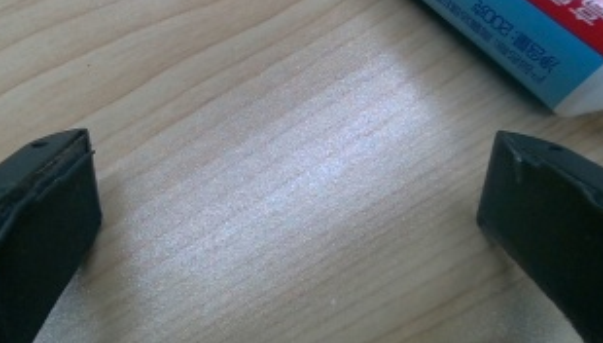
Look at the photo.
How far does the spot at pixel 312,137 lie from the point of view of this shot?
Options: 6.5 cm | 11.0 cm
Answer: 11.0 cm
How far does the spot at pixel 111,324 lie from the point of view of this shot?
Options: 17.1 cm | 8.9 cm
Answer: 8.9 cm
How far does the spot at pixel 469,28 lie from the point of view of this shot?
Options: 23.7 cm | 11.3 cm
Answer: 11.3 cm
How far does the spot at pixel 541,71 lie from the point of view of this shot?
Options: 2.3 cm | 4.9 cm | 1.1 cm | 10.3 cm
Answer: 10.3 cm
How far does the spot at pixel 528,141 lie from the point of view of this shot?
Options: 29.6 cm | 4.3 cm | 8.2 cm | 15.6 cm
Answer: 8.2 cm
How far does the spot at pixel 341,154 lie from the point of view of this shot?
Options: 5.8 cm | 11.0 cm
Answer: 11.0 cm
